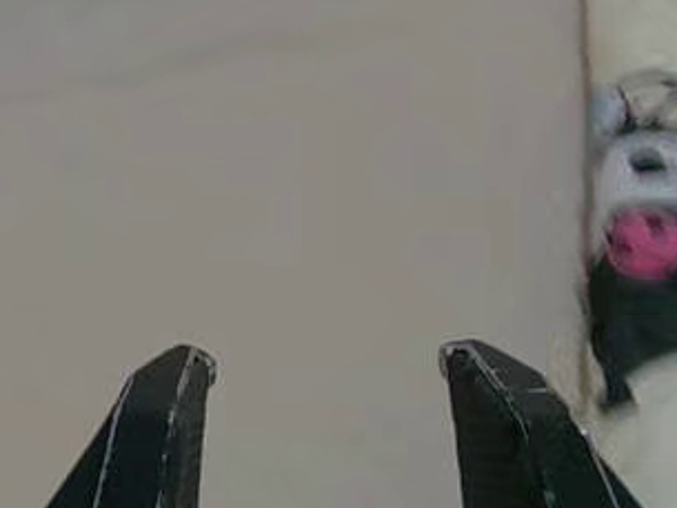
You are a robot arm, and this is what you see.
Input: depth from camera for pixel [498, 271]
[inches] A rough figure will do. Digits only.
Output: 21
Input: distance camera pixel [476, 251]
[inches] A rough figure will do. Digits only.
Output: 21
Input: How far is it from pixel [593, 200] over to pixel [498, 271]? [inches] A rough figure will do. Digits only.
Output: 3
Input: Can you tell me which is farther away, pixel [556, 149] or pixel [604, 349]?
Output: pixel [556, 149]
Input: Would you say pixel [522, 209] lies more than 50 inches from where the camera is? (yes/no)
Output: No
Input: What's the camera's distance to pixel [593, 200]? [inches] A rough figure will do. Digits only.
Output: 21
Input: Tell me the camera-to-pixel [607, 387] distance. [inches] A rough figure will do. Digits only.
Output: 17
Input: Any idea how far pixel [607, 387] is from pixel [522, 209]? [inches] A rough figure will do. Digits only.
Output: 6
